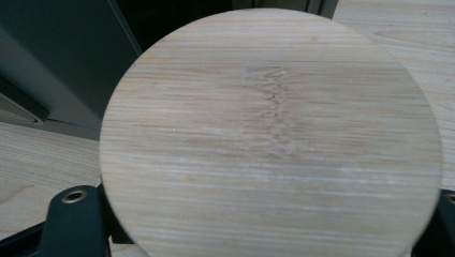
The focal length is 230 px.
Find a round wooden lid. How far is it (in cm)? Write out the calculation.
Pixel: (270, 149)
Endpoints: (102, 133), (437, 133)
Size in the image = 437 − 102 = 335 px
Real size ≈ 6.1 cm
Depth = focal length × real size ÷ size in the image = 230 × 6.1 ÷ 335 = 4.2 cm
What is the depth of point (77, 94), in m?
0.09
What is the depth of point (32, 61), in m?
0.07
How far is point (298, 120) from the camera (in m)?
0.04
